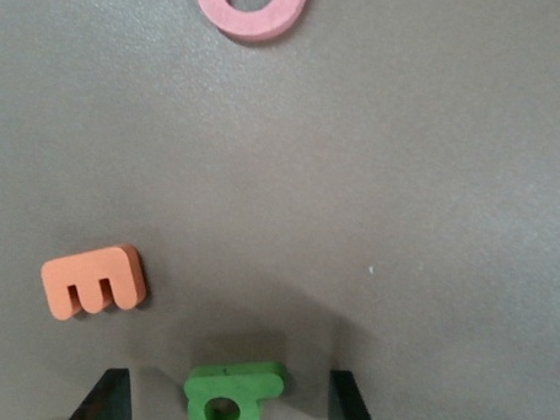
Measure the straight-line distance from the green letter at [231, 399] to the orange letter at [96, 281]. [cm] A rough figure will do. Number only.
6
Could you tell me how long the orange letter at [96, 281] is in the real world? [cm] A rough figure will do. Number only.
3
In the real world, how wide is the orange letter at [96, 281]? [cm] A rough figure will do. Number only.
2
Work out how far the orange letter at [96, 281] is from the camera's viewpoint. [cm] A rough figure will do. Number only.
15
